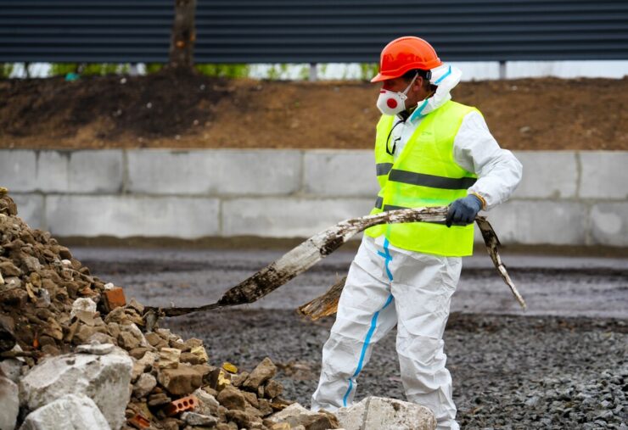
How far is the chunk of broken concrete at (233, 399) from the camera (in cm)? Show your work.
Endpoints: (216, 398), (245, 398)
True size ≈ 12.7 cm
Apparent size = 245 - 216 = 29 px
Focal length ≈ 1600 px
Distance = focal length × true size / apparent size = 1600 × 12.7 / 29 = 700.7 cm
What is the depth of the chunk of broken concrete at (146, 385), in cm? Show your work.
Endpoints: (134, 395), (154, 375)
True size ≈ 11.1 cm
Apparent size = √((154 - 134)² + (395 - 375)²) = 28 px
Distance = focal length × true size / apparent size = 1600 × 11.1 / 28 = 634.3 cm
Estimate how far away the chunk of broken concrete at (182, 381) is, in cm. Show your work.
Endpoints: (158, 381), (202, 375)
True size ≈ 18.3 cm
Apparent size = √((202 - 158)² + (381 - 375)²) = 44 px
Distance = focal length × true size / apparent size = 1600 × 18.3 / 44 = 665.5 cm
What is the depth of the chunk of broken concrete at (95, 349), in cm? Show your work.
Endpoints: (75, 349), (114, 349)
True size ≈ 15.1 cm
Apparent size = 114 - 75 = 39 px
Distance = focal length × true size / apparent size = 1600 × 15.1 / 39 = 619.5 cm
